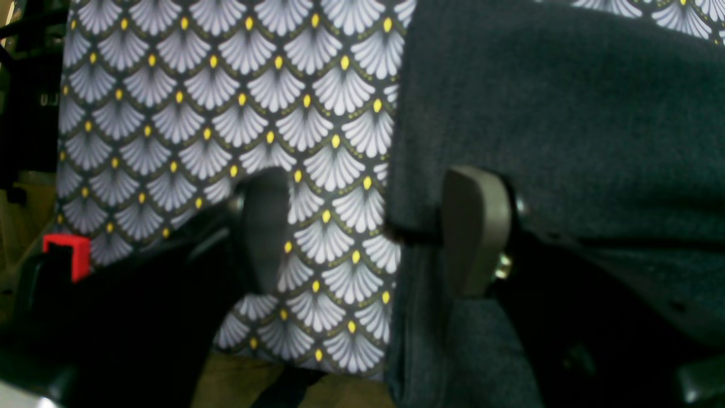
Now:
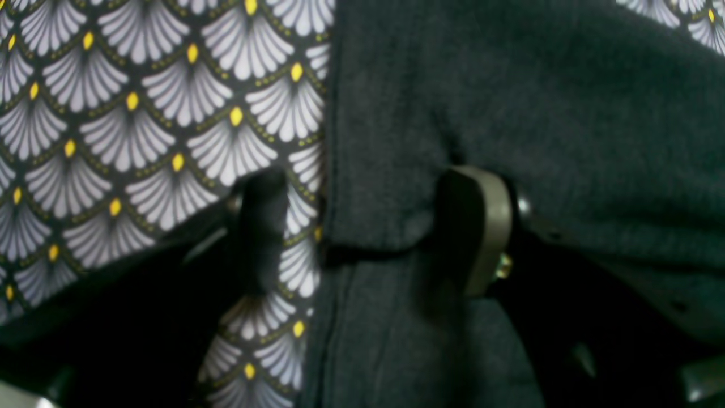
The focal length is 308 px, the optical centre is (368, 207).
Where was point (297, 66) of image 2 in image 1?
[377, 101]
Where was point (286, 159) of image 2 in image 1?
[372, 170]
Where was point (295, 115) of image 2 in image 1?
[377, 137]
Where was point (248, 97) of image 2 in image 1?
[343, 127]
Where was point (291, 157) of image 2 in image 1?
[375, 169]
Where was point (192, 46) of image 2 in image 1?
[306, 96]
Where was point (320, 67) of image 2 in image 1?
[394, 100]
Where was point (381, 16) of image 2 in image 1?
[439, 61]
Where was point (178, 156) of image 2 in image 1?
[297, 172]
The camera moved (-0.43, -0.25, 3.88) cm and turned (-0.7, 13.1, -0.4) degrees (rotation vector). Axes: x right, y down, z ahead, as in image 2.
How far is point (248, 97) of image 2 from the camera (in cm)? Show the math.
In image 1: (343, 127)
Lens distortion: small
Corrected for the turn = (343, 127) rotated by (0.7, -13.1, 0.4) degrees = (270, 119)
Shift in x = 270 - 248 = 22 px
Pixels from centre = 270 - 368 = -98 px
Depth = (focal length * move right - pixels from centre * move ahead) / shift = (308 * (-0.43) - (-98) * 3.88) / 22 = (-132.44 - (-380.24)) / 22 = 247.8 / 22 = 11.3 cm
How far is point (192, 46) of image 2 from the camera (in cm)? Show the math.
In image 1: (306, 96)
Lens distortion: small
Corrected for the turn = (306, 96) rotated by (0.7, -13.1, 0.4) degrees = (228, 82)
Shift in x = 228 - 192 = 36 px
Pixels from centre = 228 - 368 = -140 px
Depth = (focal length * move right - pixels from centre * move ahead) / shift = (308 * (-0.43) - (-140) * 3.88) / 36 = (-132.44 - (-543.2)) / 36 = 410.76 / 36 = 11.4 cm
